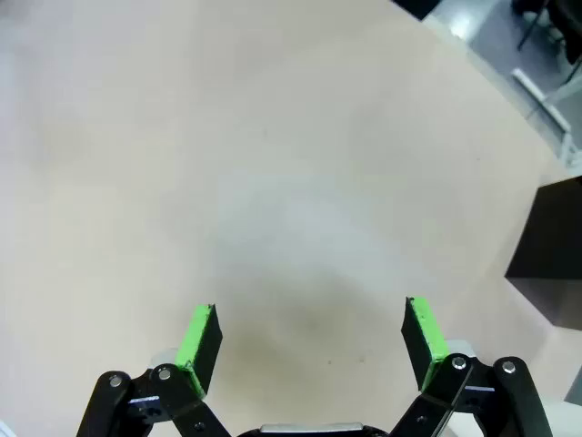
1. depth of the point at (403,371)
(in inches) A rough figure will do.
around 10 in
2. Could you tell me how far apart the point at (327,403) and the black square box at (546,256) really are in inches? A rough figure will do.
around 9 in
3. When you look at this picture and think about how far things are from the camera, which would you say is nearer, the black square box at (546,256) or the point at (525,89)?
the black square box at (546,256)
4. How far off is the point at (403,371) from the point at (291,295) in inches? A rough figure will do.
around 5 in
